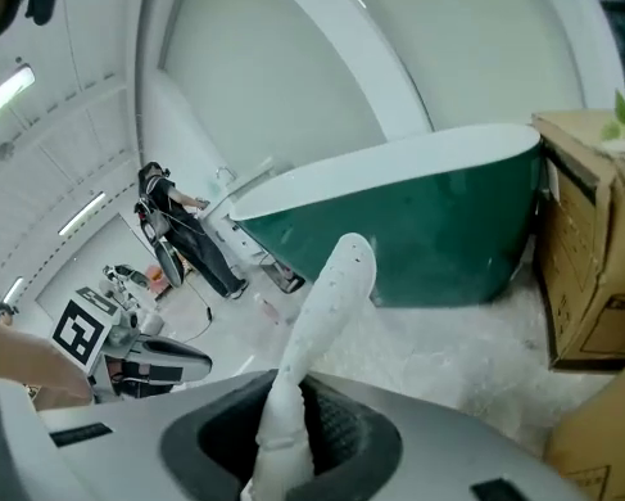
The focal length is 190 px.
The estimated depth of pixel (x=389, y=230) from the camera is 52cm.
Along the camera's viewing axis, pixel (x=430, y=131) is 79cm out.
For pixel (x=189, y=335) versus pixel (x=216, y=305), closer to the camera is pixel (x=189, y=335).
The camera sees pixel (x=367, y=193) at a depth of 47cm.
The camera's distance to pixel (x=199, y=329) comes out to 153cm.
